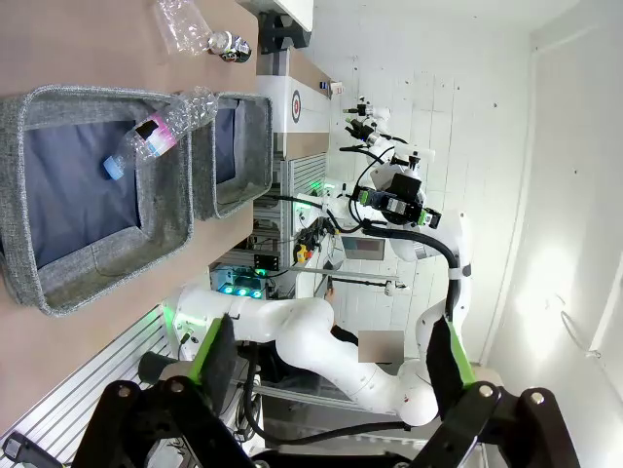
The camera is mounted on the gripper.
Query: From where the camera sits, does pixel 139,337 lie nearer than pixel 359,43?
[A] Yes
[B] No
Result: [A]
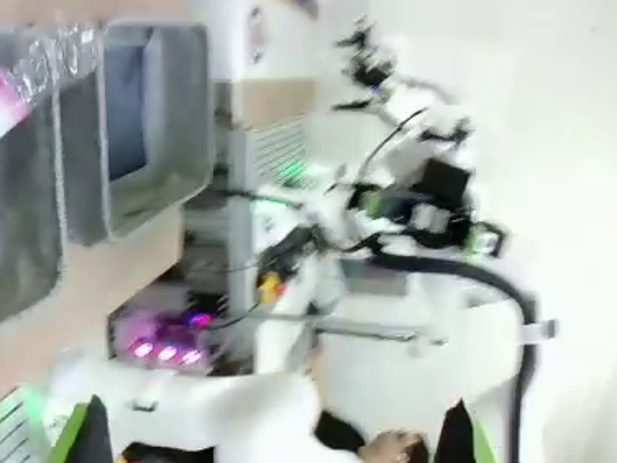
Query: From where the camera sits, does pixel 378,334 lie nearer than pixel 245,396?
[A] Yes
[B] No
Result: [B]
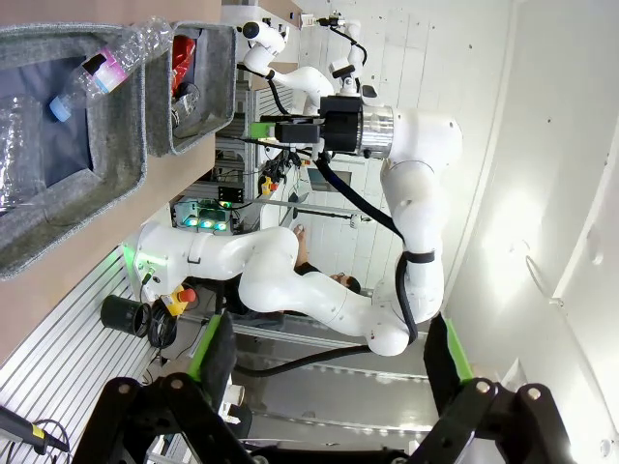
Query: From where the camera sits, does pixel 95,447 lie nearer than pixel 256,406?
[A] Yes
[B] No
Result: [A]
